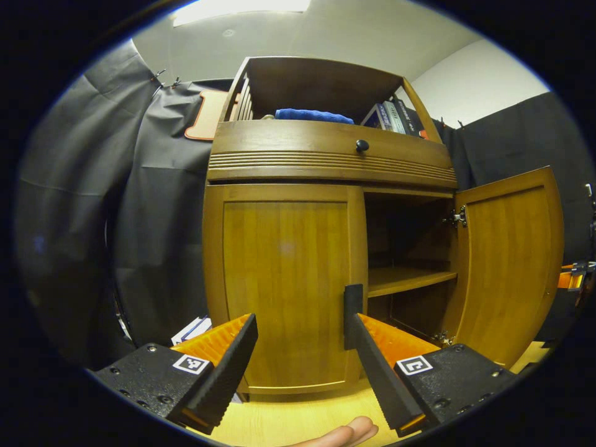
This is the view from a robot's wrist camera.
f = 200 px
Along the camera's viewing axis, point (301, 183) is 32 centimetres out.
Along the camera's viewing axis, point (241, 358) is 10 centimetres out.
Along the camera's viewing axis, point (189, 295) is 60 centimetres out.
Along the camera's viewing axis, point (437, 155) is 37 centimetres out.
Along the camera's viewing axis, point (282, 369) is 27 centimetres out.
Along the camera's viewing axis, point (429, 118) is 41 centimetres out.
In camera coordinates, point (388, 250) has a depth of 68 centimetres.
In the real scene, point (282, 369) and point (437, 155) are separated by 61 centimetres, point to point.
